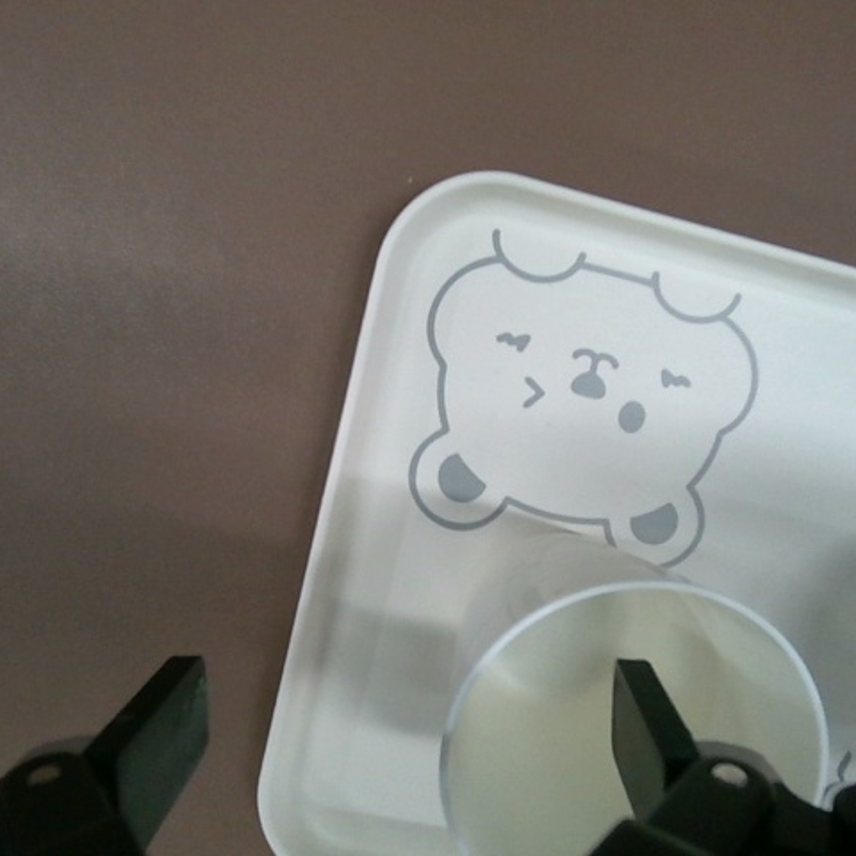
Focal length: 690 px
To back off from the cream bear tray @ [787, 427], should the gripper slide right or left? left
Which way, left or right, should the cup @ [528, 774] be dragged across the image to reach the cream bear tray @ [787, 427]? right
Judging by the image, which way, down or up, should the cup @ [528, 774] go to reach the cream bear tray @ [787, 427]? up
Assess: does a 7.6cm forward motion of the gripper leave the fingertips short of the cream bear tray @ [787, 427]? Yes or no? no
